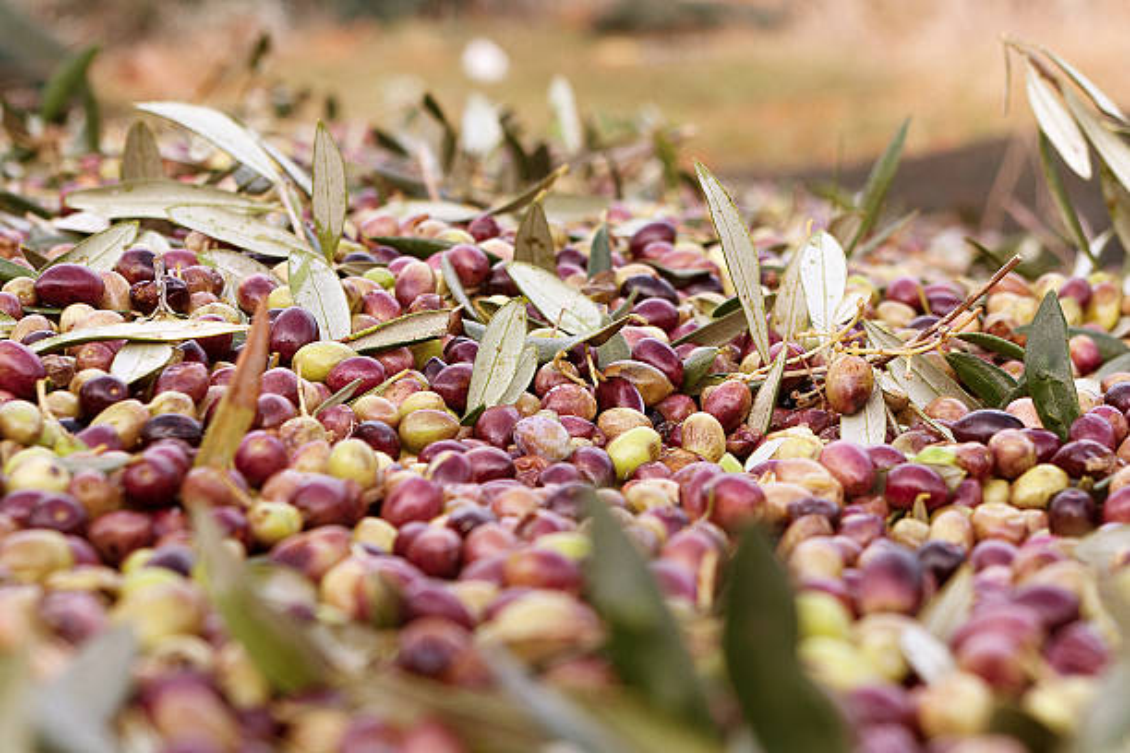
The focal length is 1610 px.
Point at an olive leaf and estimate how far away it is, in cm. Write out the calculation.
Pixel: (641, 624)
Endpoints: (588, 493), (693, 726)
Size in the image = √((693 − 588)² + (726 − 493)²) = 256 px
True size ≈ 4.6 cm
Depth = focal length × true size ÷ size in the image = 1610 × 4.6 ÷ 256 = 28.9 cm
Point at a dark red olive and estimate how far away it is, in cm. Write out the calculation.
Pixel: (983, 425)
Endpoints: (951, 429), (1020, 419)
Size in the image = √((1020 − 951)² + (429 − 419)²) = 70 px
True size ≈ 1.9 cm
Depth = focal length × true size ÷ size in the image = 1610 × 1.9 ÷ 70 = 43.7 cm
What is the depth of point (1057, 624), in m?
0.329
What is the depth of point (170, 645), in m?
0.310
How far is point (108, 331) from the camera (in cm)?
44.3
